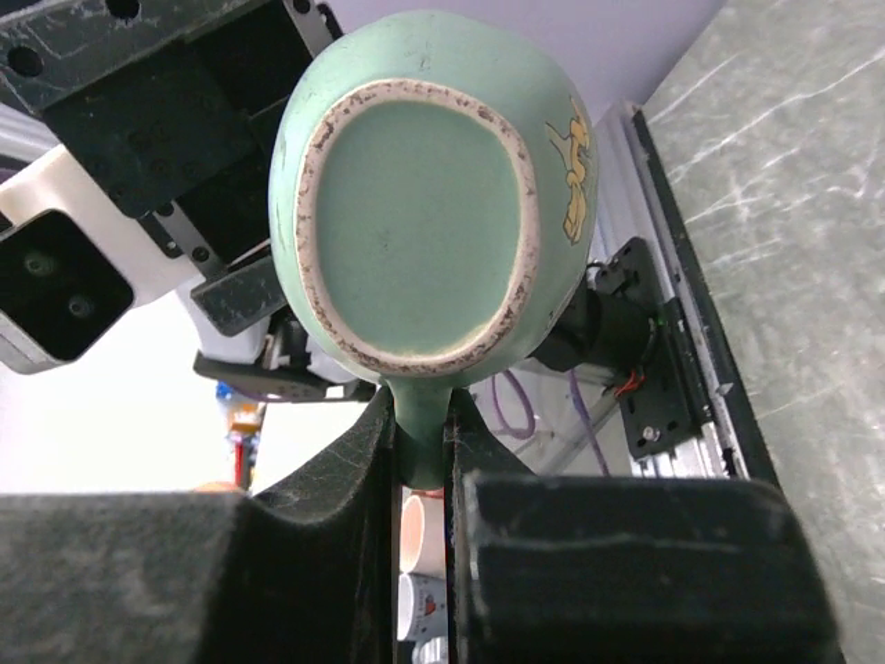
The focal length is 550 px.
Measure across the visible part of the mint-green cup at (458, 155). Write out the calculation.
Real size ≈ 6.6 cm
Endpoints: (323, 348), (535, 48)
Apparent size = √((535 − 323)² + (348 − 48)²) = 367 px
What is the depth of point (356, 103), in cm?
8.3
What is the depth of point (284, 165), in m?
0.093
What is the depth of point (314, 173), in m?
0.086
